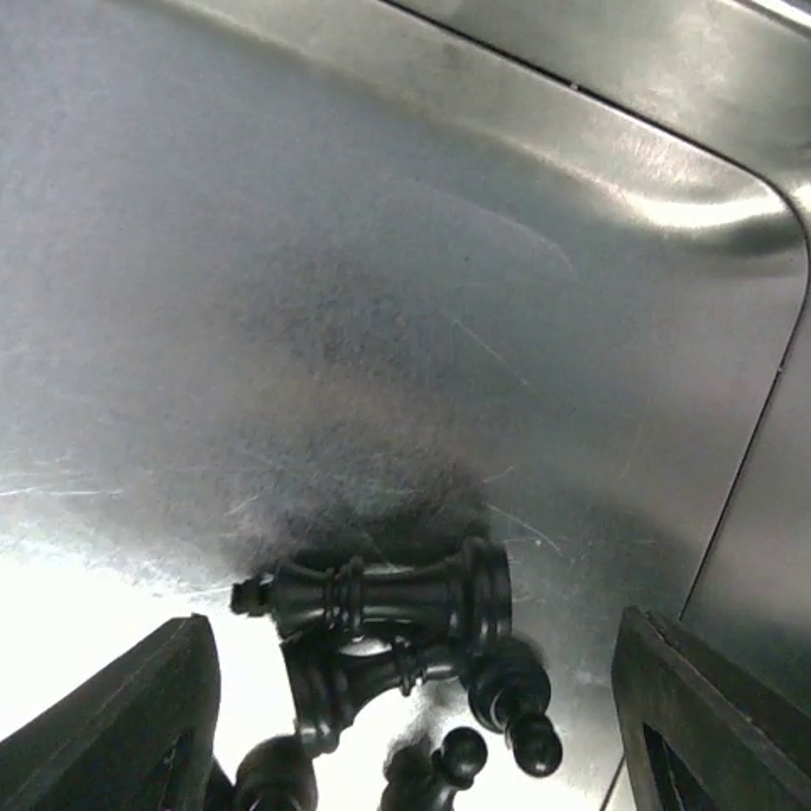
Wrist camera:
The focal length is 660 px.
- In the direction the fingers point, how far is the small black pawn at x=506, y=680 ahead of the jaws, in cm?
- 1.7 cm
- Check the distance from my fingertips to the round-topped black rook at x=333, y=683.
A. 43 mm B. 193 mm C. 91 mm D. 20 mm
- D.
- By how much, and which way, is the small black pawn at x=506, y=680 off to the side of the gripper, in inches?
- 0.6 in to the right
